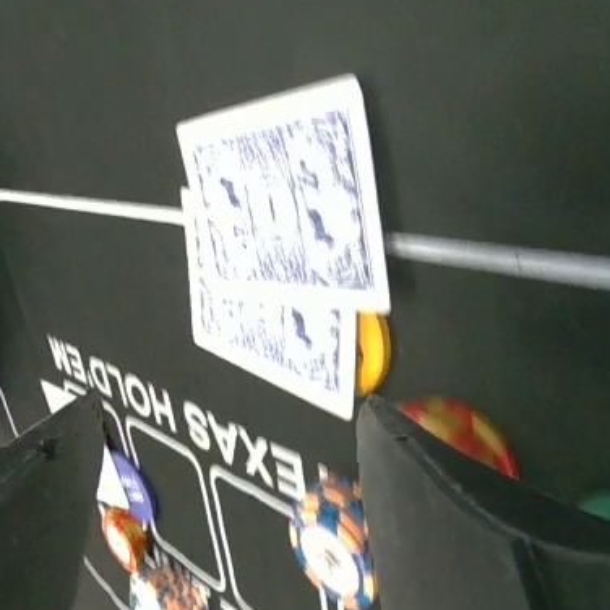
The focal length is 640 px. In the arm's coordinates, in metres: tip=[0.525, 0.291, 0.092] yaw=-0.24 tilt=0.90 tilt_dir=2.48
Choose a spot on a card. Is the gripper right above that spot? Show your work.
Card: pixel (278, 166)
Going straight down, the gripper lands at: (395, 320)
Gap right in the image ≈ -0.047 m
Gap up in the image ≈ 0.036 m
Image right, in the arm's axes = (cos(yaw), sin(yaw)) = (cos(-0.24), sin(-0.24)) = (0.971, -0.238)
Image up, in the arm's axes = (-sin(yaw), cos(yaw)) = (0.238, 0.971)
Move = gap right · image right + gap up · image up = -0.047 · (0.971, -0.238) + 0.036 · (0.238, 0.971) = (-0.037, 0.046) m
New position = tip + move = (0.525, 0.291) + (-0.037, 0.046) = (0.488, 0.337) m
Length of the move = √((-0.037)² + 0.046²) = 0.059 m
Lined up (within 0.02 m)? 0.059 ≥ 0.02, so no
